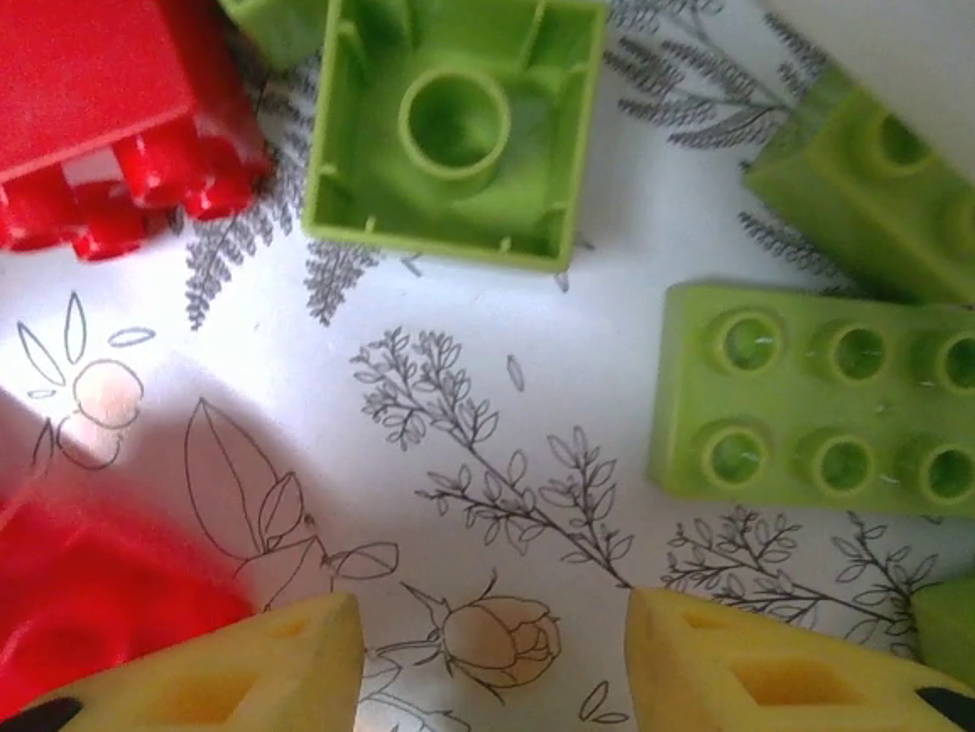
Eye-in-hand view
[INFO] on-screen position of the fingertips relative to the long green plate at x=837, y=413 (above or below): below
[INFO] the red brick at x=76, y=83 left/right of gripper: left
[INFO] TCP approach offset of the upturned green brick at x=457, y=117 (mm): 22
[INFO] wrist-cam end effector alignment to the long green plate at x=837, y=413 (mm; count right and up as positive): 50, 25
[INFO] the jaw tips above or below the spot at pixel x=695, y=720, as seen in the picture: above
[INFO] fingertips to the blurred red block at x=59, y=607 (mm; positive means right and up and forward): -62, 1, 1
